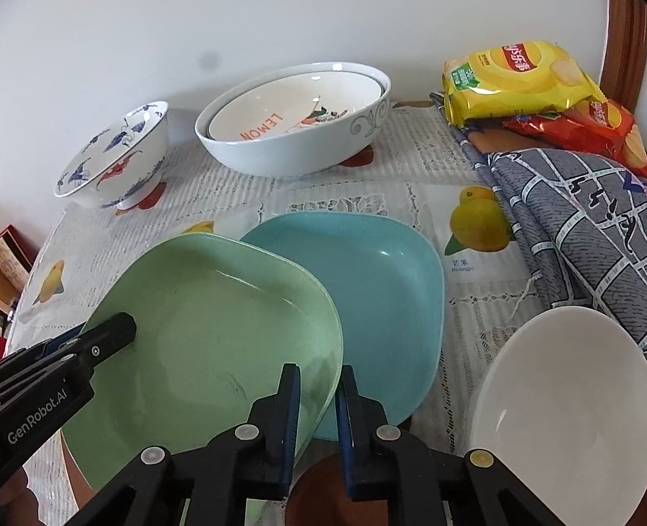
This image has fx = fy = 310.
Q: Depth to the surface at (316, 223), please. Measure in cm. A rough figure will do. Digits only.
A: 21
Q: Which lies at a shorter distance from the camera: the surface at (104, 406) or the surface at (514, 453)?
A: surface at (514, 453)
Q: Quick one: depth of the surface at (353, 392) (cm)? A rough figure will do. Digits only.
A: 10
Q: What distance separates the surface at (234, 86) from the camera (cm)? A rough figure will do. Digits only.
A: 35
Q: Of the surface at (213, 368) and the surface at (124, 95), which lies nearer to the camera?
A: surface at (213, 368)
